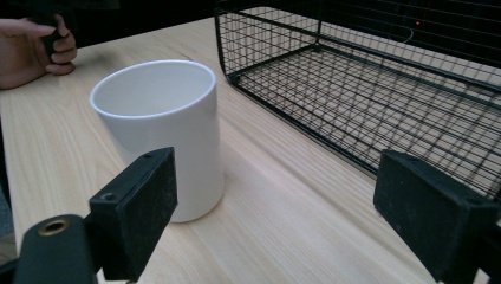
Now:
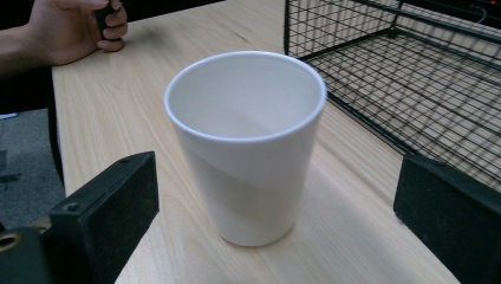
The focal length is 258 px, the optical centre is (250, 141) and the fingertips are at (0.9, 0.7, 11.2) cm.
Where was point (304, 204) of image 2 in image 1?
[231, 186]
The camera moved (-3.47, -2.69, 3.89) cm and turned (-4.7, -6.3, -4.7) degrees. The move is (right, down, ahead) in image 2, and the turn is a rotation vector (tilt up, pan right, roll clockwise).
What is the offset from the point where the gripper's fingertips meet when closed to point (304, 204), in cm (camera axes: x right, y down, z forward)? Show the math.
Match in image 1: (231, 186)
Lens distortion: small
With the camera's turn undone = (231, 186) rotated by (4.7, 6.3, 4.7) degrees = (257, 164)
Disparity in x = 257 - 304 = -47 px
Pixels from centre = 257 - 250 = 7 px
Depth = (focal length · move right - pixels from centre · move ahead) / disparity = (258 · (-3.47) - 7 · 3.89) / (-47) = (-895.26 - 27.23) / (-47) = -922.49 / (-47) = 19.6 cm
Right of the camera = (x - centre x) · depth / focal length = (304 - 250) · 19.6 / 258 = 4.1 cm
Down from the camera = (y - centre y) · depth / focal length = (204 - 141) · 19.6 / 258 = 4.8 cm
From the fingertips = (right, down, depth) - fingertips = (4.1, 4.8, 19.6) - (0.9, 0.7, 11.2) = (3.2, 4.1, 8.4) cm
Between the fingers? no
